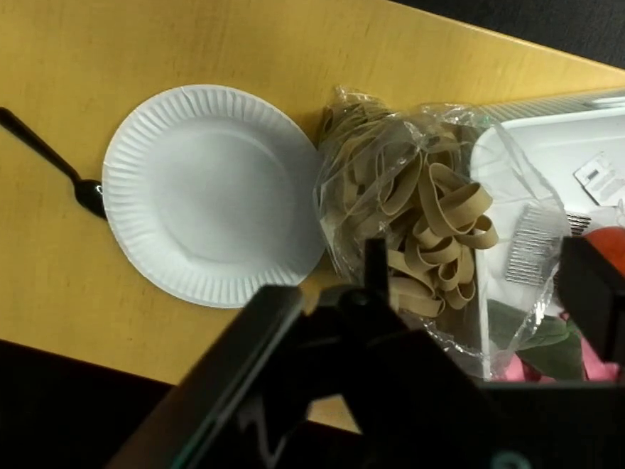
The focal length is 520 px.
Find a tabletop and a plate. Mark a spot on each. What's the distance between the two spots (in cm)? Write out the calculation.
Tabletop: pixel (40, 50), depth ≈ 48.4 cm
Plate: pixel (217, 192), depth ≈ 51.9 cm
Gap across the image ≈ 20.1 cm
Depth gap = 51.9 − 48.4 = 3.5 cm
Straight-line distance = √(gap across the image² + depth gap²) = √(20.1² + 3.5²) = 20.4 cm
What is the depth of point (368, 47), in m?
0.474
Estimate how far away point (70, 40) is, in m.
0.480
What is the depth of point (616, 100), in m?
0.379
